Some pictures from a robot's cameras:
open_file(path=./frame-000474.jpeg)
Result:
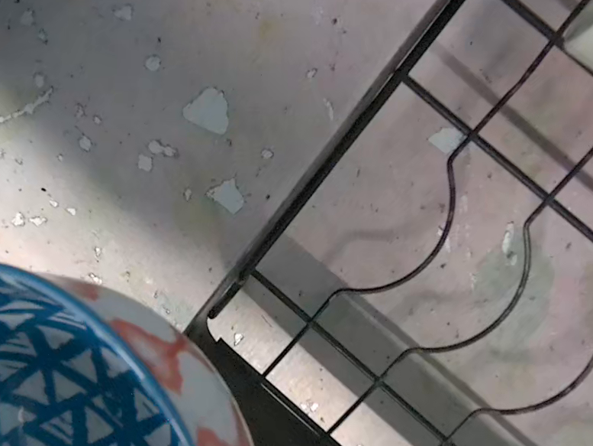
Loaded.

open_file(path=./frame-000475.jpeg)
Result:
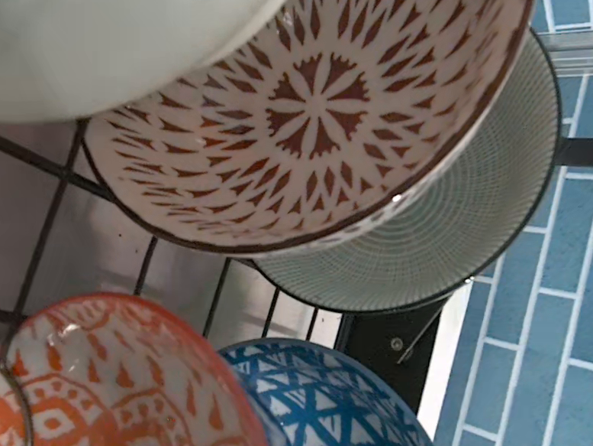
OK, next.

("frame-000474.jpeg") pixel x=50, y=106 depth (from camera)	24.1 cm
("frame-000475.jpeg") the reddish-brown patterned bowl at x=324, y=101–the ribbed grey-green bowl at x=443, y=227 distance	5.6 cm
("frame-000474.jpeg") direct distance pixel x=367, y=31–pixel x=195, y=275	12.5 cm
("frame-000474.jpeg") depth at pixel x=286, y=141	22.8 cm
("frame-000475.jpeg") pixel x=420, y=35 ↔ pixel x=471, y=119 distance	4.3 cm
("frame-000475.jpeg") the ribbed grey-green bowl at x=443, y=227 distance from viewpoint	17.9 cm
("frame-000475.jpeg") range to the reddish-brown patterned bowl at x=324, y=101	16.6 cm
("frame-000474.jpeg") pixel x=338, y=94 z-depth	22.2 cm
